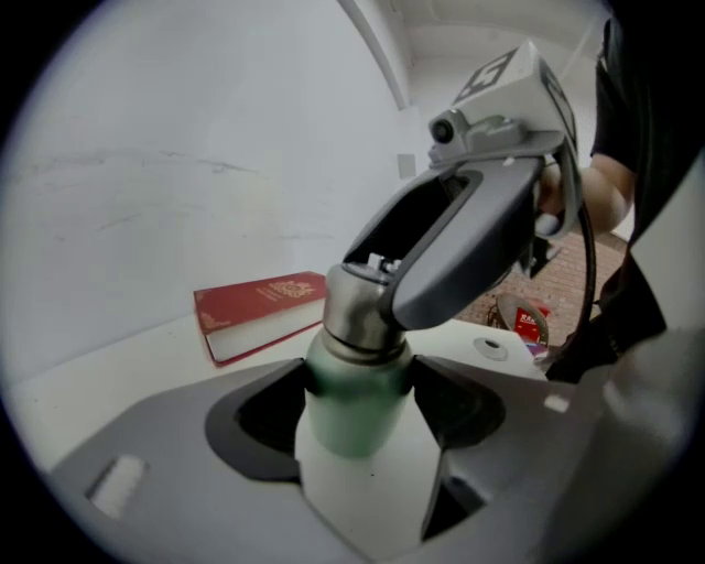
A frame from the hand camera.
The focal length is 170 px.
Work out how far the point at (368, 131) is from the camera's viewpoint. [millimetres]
697 mm
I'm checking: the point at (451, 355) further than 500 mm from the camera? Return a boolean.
false
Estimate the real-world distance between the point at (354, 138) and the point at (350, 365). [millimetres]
855 mm
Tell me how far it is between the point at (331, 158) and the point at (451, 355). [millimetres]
666 mm
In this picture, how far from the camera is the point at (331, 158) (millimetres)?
512 mm
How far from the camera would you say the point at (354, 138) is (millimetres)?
603 mm
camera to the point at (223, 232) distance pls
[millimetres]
277 mm
